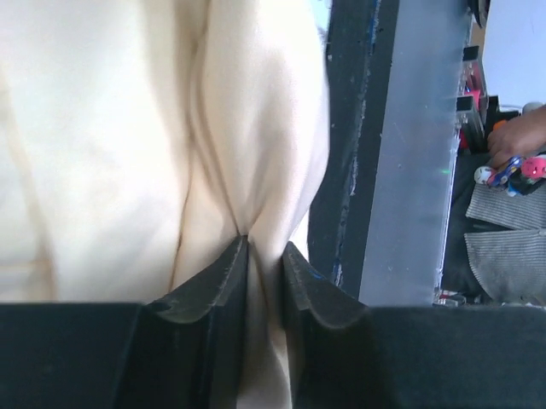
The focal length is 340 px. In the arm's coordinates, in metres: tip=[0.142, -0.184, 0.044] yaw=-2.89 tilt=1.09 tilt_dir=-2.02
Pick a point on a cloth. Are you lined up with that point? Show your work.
Cloth: pixel (164, 123)
Going straight down, the gripper lands at: (214, 237)
Offset right in the image ≈ -0.030 m
Offset up in the image ≈ 0.053 m
Image right, in the arm's axes = (cos(yaw), sin(yaw)) = (cos(-2.89), sin(-2.89)) = (-0.969, -0.249)
Image up, in the arm's axes = (-sin(yaw), cos(yaw)) = (0.249, -0.969)
Move = offset right × image right + offset up × image up = -0.030 × (-0.969, -0.249) + 0.053 × (0.249, -0.969) = (0.042, -0.044) m
Goal = tip + move = (0.142, -0.184) + (0.042, -0.044) = (0.184, -0.228) m
Length of the move = √(0.042² + (-0.044)²) = 0.061 m
Lined up (within 0.02 m)? 0.061 ≥ 0.02, so no
